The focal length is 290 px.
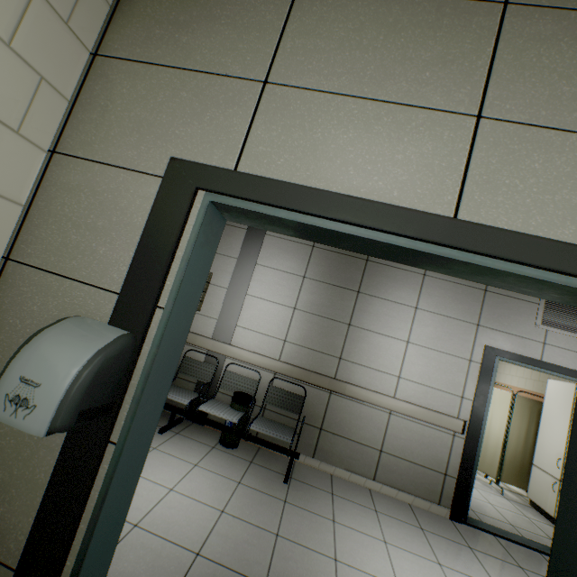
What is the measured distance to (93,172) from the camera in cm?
119

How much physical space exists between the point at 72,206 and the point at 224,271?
3267mm

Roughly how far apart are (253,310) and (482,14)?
146 inches

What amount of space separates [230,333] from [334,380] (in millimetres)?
1634

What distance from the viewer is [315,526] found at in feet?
8.71

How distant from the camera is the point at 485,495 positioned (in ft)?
15.2

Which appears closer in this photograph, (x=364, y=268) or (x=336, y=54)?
(x=336, y=54)

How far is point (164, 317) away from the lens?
1054 mm

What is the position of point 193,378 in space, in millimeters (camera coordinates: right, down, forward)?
(-1354, 1277, 4105)

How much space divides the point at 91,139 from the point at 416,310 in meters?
3.93

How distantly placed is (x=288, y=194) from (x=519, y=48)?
1.00 metres

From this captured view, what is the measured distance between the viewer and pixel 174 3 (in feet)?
4.23

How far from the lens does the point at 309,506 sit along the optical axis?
2.95 metres

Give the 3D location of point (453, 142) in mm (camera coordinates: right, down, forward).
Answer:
(589, -518, 1026)

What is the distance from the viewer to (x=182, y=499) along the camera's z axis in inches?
98.5

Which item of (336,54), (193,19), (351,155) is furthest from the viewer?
(193,19)

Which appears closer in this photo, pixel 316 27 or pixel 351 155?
pixel 351 155

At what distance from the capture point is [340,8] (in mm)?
1177

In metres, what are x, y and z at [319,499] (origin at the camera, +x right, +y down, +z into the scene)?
(0.34, 2.28, 3.11)

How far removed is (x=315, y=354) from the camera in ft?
13.4

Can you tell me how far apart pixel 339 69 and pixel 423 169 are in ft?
1.73

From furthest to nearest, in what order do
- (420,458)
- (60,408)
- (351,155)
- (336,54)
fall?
(420,458), (336,54), (351,155), (60,408)

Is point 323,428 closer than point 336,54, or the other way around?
point 336,54
